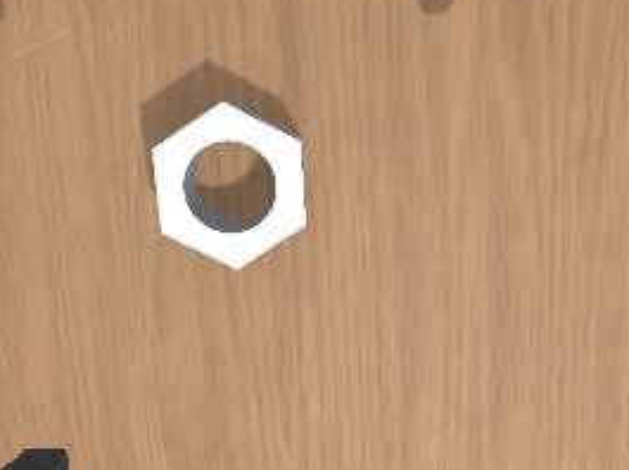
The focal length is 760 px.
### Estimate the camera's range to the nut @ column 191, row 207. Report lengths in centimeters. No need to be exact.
21

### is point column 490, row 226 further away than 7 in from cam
Yes

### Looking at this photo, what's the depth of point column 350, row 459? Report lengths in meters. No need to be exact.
0.24

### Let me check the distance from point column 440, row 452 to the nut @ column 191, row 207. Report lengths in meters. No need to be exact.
0.11

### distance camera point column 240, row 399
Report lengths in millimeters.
237

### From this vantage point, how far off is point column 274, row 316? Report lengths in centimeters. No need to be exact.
23

